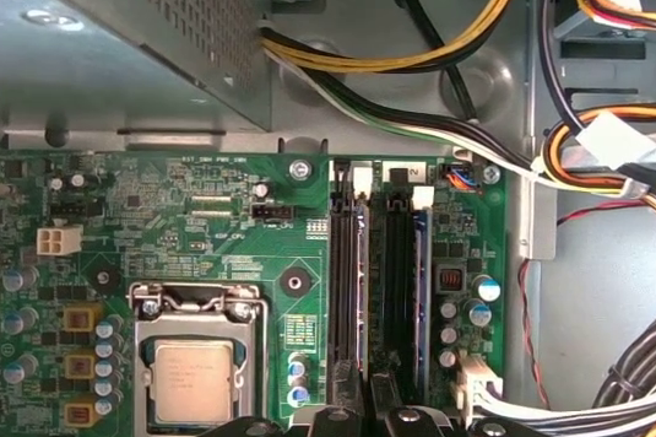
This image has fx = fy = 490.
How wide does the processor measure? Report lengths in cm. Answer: 3.2cm
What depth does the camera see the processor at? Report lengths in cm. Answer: 18.3cm
